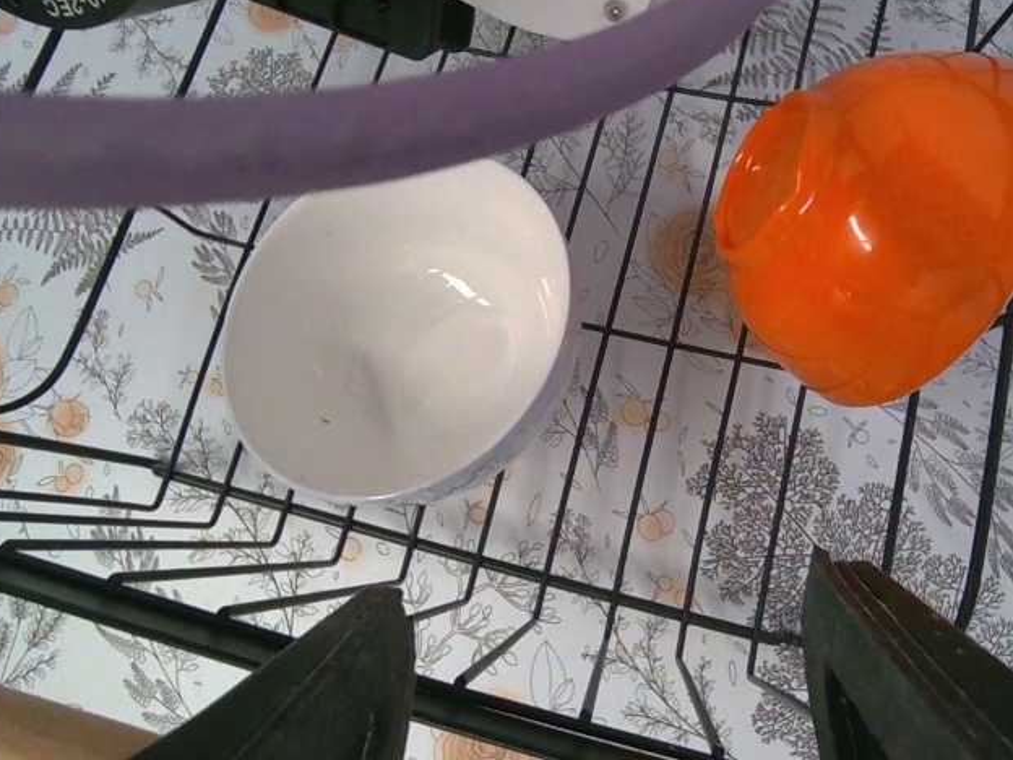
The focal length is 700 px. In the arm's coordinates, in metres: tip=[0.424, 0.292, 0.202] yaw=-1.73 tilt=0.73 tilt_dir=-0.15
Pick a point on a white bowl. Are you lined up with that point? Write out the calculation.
White bowl: pixel (401, 325)
Where the gripper would land if it went straight down: (613, 595)
Offset right in the image ≈ -0.080 m
Offset up in the image ≈ 0.099 m
Image right, in the arm's axes = (cos(yaw), sin(yaw)) = (cos(-1.73), sin(-1.73)) = (-0.159, -0.987)
Image up, in the arm's axes = (-sin(yaw), cos(yaw)) = (0.987, -0.159)
Move = offset right * image right + offset up * image up = -0.080 * (-0.159, -0.987) + 0.099 * (0.987, -0.159) = (0.110, 0.063) m
New position = tip + move = (0.424, 0.292) + (0.110, 0.063) = (0.534, 0.355) m
Length of the move = sqrt(0.110^2 + 0.063^2) = 0.127 m
Lined up (within 0.02 m)? 0.127 >= 0.02, so no
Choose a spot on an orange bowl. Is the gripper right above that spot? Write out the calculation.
Orange bowl: pixel (888, 190)
Where the gripper would land if it went straight down: (613, 595)
Offset right in the image ≈ 0.076 m
Offset up in the image ≈ 0.107 m
Image right, in the arm's axes = (cos(yaw), sin(yaw)) = (cos(-1.73), sin(-1.73)) = (-0.159, -0.987)
Image up, in the arm's axes = (-sin(yaw), cos(yaw)) = (0.987, -0.159)
Move = offset right * image right + offset up * image up = 0.076 * (-0.159, -0.987) + 0.107 * (0.987, -0.159) = (0.094, -0.092) m
New position = tip + move = (0.424, 0.292) + (0.094, -0.092) = (0.518, 0.200) m
Length of the move = sqrt(0.094^2 + (-0.092)^2) = 0.132 m
Lined up (within 0.02 m)? 0.132 >= 0.02, so no
